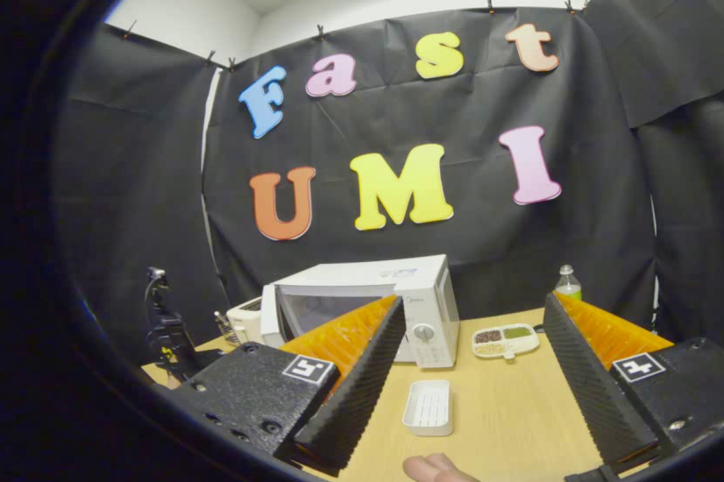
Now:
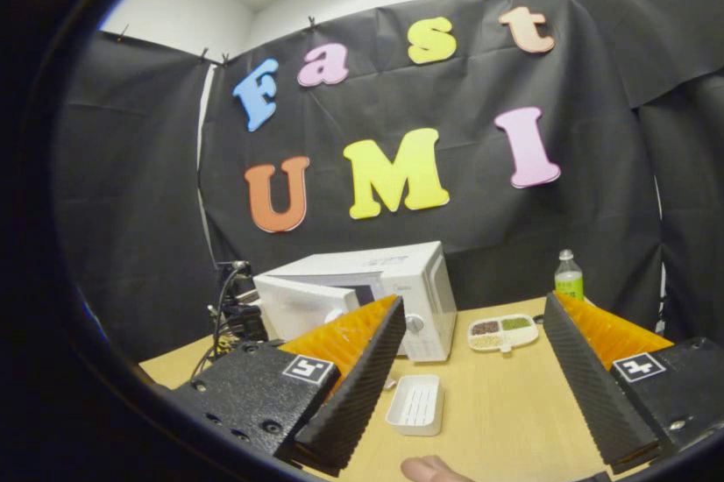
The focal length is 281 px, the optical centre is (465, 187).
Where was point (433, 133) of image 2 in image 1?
[439, 149]
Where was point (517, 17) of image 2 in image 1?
[523, 35]
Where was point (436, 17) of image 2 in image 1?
[444, 32]
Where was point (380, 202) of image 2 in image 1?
[386, 215]
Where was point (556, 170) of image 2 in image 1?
[557, 188]
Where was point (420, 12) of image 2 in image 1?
[428, 26]
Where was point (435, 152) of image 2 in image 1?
[440, 167]
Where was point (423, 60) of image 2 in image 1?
[430, 75]
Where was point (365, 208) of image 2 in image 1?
[370, 219]
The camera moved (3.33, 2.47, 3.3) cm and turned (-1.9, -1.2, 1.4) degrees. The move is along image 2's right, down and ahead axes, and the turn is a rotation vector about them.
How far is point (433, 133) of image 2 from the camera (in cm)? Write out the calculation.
In image 1: (439, 149)
Lens distortion: too large to triangulate
Estimated depth: about 92.2 cm
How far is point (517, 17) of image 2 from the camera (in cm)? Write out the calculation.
In image 1: (523, 35)
Lens distortion: too large to triangulate
Estimated depth: about 92.1 cm
